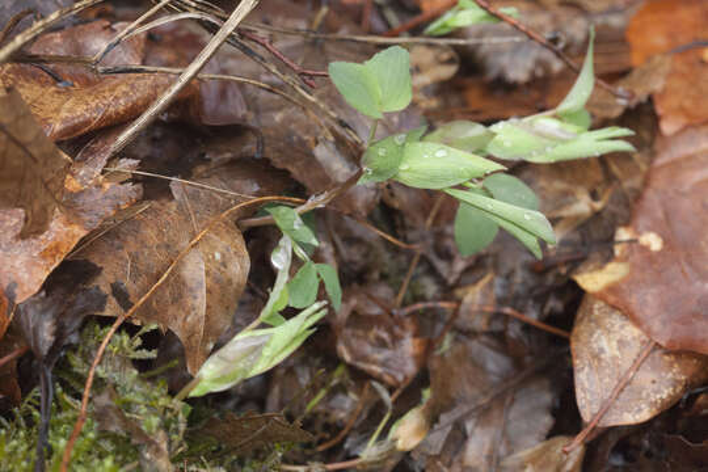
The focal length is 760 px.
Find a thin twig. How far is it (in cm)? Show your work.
Location: (382, 38)
Edge pixels: (240, 28), (526, 41)
Apparent span = √((526 − 240)² + (41 − 28)²) = 286 px
True span ≈ 6.9 cm
Depth = focal length × true span / apparent span = 760 × 6.9 / 286 = 18.3 cm
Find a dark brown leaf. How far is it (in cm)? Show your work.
Location: (253, 432)
Edge pixels: (199, 430), (314, 437)
Apparent span = √((314 − 199)² + (437 − 430)²) = 115 px
True span ≈ 2.2 cm
Depth = focal length × true span / apparent span = 760 × 2.2 / 115 = 14.5 cm
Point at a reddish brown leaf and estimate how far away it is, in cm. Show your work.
Location: (197, 273)
Edge pixels: (142, 320), (247, 160)
Apparent span = √((247 − 142)² + (320 − 160)²) = 191 px
True span ≈ 3.6 cm
Depth = focal length × true span / apparent span = 760 × 3.6 / 191 = 14.3 cm
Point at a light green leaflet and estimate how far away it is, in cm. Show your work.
Location: (256, 352)
Edge pixels: (189, 393), (325, 311)
Apparent span = √((325 − 189)² + (393 − 311)²) = 159 px
True span ≈ 2.7 cm
Depth = focal length × true span / apparent span = 760 × 2.7 / 159 = 12.9 cm
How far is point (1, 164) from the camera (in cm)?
12.0
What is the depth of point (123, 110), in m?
0.151
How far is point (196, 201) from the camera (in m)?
0.151
